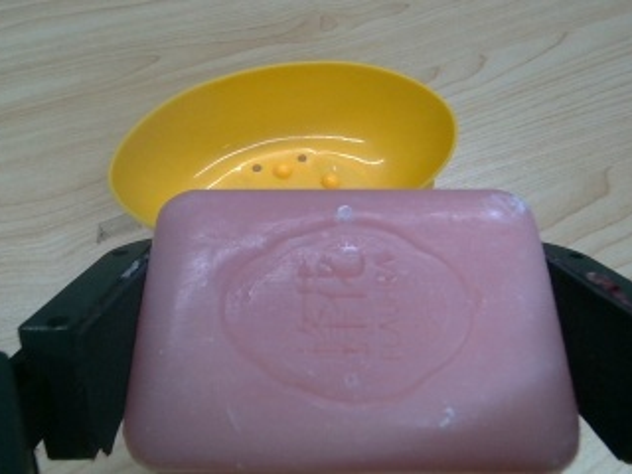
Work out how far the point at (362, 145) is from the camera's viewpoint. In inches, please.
7.4 in.

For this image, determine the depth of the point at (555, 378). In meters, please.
I'd estimate 0.074 m.

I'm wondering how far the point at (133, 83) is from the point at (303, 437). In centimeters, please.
They're about 22.3 cm apart.

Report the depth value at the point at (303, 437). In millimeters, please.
It's about 65 mm away.

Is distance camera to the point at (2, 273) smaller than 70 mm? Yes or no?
no

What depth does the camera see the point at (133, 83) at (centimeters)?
Roughly 22.9 cm.

